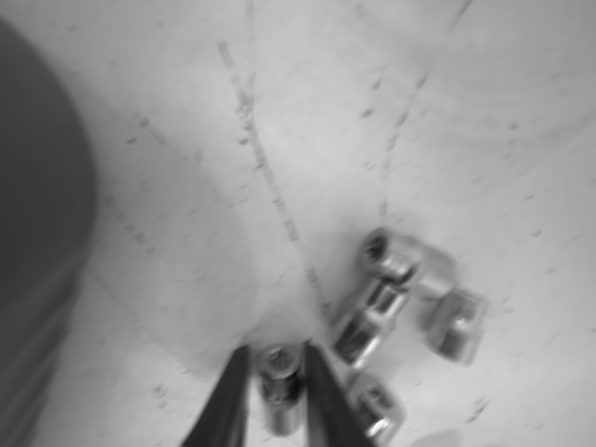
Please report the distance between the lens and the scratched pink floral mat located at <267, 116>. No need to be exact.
8 centimetres
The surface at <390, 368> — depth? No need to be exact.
11 centimetres
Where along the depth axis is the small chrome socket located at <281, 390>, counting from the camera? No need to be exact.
9 centimetres
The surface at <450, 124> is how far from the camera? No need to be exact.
9 centimetres
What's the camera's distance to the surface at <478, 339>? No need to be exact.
10 centimetres
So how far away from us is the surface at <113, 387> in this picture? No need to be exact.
9 centimetres
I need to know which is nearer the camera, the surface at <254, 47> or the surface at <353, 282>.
The surface at <254, 47>
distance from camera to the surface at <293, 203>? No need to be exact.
8 centimetres
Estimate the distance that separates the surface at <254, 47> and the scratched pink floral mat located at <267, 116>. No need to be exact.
2 centimetres
